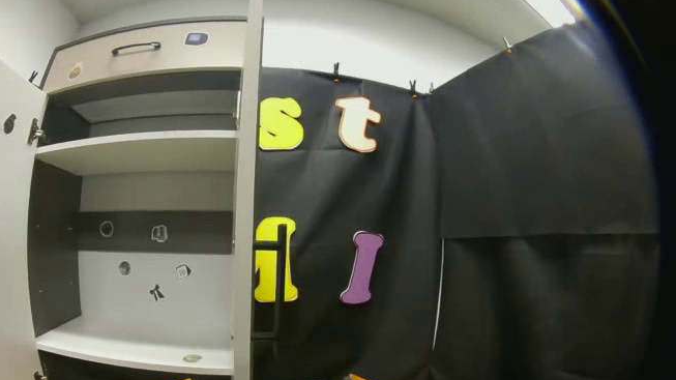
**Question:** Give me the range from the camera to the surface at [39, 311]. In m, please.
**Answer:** roughly 0.384 m

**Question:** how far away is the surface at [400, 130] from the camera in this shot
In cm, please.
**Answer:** roughly 119.5 cm

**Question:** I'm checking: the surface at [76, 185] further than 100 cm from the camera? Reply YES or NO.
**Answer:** NO

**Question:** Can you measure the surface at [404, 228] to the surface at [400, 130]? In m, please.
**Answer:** roughly 0.428 m

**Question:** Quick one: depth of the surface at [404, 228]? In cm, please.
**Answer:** roughly 112.5 cm

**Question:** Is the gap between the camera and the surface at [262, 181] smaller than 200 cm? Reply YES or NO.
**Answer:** YES

